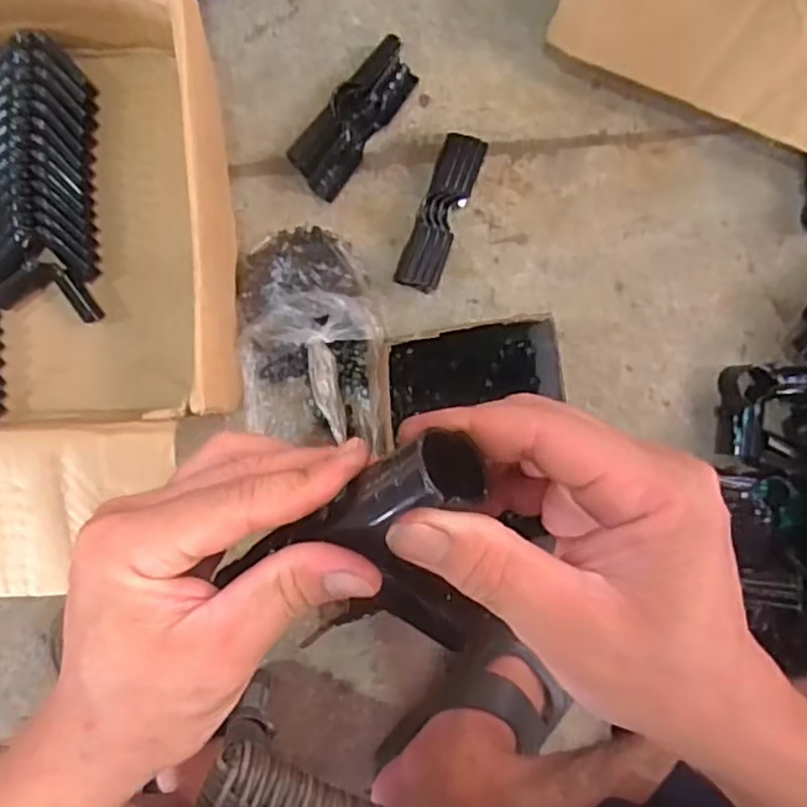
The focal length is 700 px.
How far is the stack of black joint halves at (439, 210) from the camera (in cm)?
60.1
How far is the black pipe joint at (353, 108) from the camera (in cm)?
60.4
